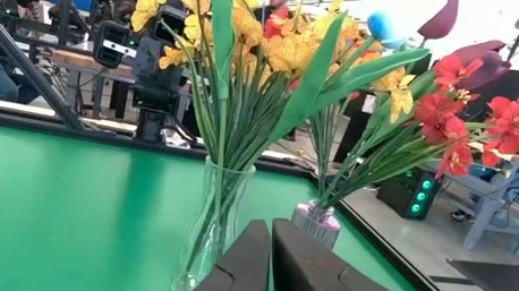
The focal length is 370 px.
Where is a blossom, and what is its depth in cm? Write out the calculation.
Position in the image: (458, 161)
Opposite edges: (443, 156), (467, 169)
Apparent span = √((467 − 443)² + (169 − 156)²) = 27 px
True span ≈ 2.5 cm
Depth = focal length × true span ÷ apparent span = 370 × 2.5 ÷ 27 = 34.3 cm
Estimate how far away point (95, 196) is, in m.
0.510
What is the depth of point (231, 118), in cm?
30.1
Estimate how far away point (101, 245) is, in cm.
40.8
